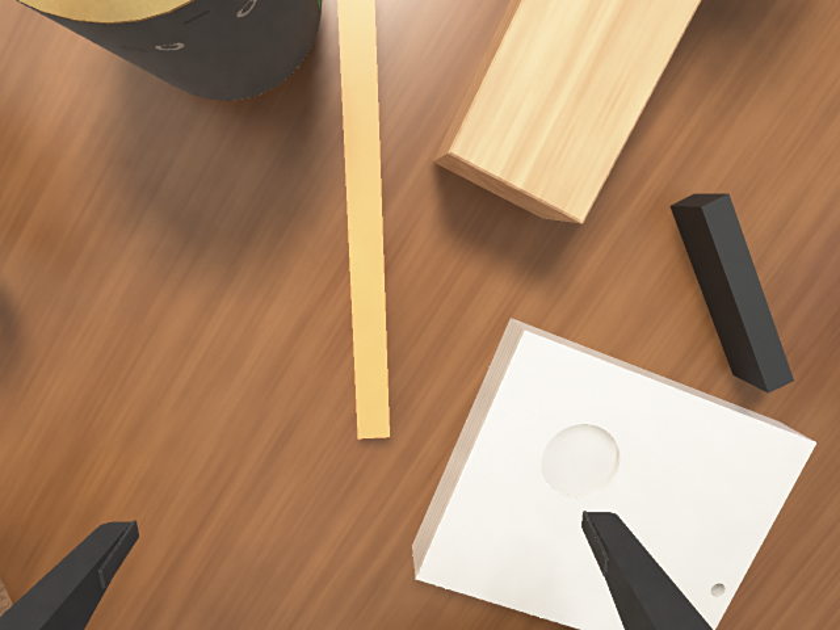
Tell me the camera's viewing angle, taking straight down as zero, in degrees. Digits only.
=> 12
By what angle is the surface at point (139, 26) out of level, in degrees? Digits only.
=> 89
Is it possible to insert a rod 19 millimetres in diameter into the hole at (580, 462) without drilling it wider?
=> yes
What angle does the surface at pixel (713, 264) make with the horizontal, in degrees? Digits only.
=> 90
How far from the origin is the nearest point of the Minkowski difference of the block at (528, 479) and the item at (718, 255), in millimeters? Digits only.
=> 12
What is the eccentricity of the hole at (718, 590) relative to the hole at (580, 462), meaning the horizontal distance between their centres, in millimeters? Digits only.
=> 91
